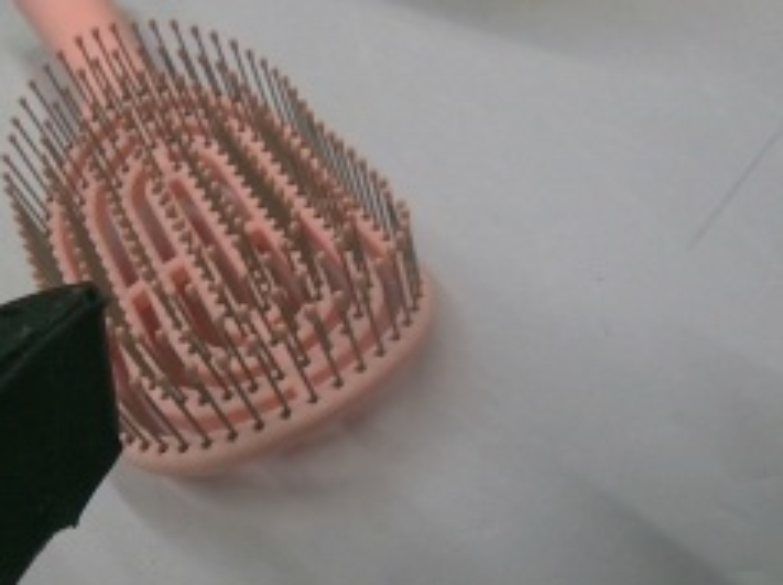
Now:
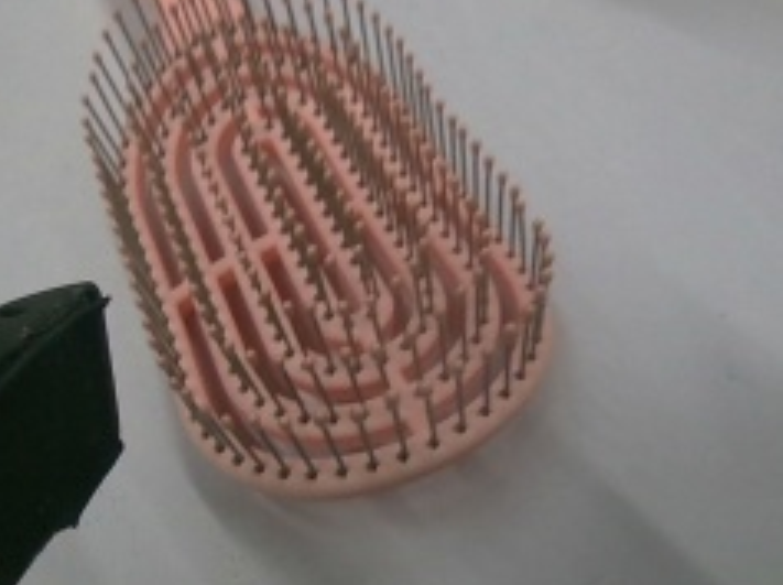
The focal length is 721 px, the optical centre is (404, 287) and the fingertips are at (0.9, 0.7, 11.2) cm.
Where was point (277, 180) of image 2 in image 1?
[184, 211]
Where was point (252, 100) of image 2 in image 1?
[160, 148]
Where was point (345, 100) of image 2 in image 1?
[243, 138]
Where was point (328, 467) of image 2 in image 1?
[221, 436]
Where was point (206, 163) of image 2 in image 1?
[121, 205]
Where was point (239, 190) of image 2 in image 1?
[150, 223]
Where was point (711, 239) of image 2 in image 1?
[585, 218]
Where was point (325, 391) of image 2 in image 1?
[220, 376]
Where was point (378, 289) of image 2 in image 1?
[272, 286]
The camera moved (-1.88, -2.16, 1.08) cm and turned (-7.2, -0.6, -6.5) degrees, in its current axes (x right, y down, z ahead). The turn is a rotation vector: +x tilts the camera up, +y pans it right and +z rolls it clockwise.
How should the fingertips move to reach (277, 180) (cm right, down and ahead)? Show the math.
In image 1: (184, 211)
Lens distortion: small
With the camera's turn undone = (184, 211) rotated by (7.2, 0.6, 6.5) degrees = (203, 93)
Parallax in y = 93 - 180 = -87 px
Pixels from centre = 93 - 287 = -194 px
Depth = (focal length * move down - pixels from centre * move ahead) / parallax = (721 * (-2.16) - (-194) * 1.08) / (-87) = (-1557.36 - (-209.52)) / (-87) = -1347.84 / (-87) = 15.5 cm
Right of the camera = (x - centre x) * depth / focal length = (277 - 404) * 15.5 / 721 = -2.7 cm
Down from the camera = (y - centre y) * depth / focal length = (180 - 287) * 15.5 / 721 = -2.3 cm
Offset = (right, down, depth) - fingertips = (-2.7, -2.3, 15.5) - (0.9, 0.7, 11.2) = (-3.6, -3.0, 4.3) cm
Would the fingertips close on that exact spot? no
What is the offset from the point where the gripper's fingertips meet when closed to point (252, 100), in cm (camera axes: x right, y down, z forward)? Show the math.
In image 1: (160, 148)
Lens distortion: small
With the camera's turn undone = (160, 148) rotated by (7.2, 0.6, 6.5) degrees = (183, 24)
Parallax in y = 24 - 100 = -76 px
Pixels from centre = 24 - 287 = -263 px
Depth = (focal length * move down - pixels from centre * move ahead) / parallax = (721 * (-2.16) - (-263) * 1.08) / (-76) = (-1557.36 - (-284.04)) / (-76) = -1273.32 / (-76) = 16.8 cm
Right of the camera = (x - centre x) * depth / focal length = (252 - 404) * 16.8 / 721 = -3.5 cm
Down from the camera = (y - centre y) * depth / focal length = (100 - 287) * 16.8 / 721 = -4.4 cm
Offset = (right, down, depth) - fingertips = (-3.5, -4.4, 16.8) - (0.9, 0.7, 11.2) = (-4.4, -5.1, 5.6) cm
Would the fingertips close on that exact spot? no
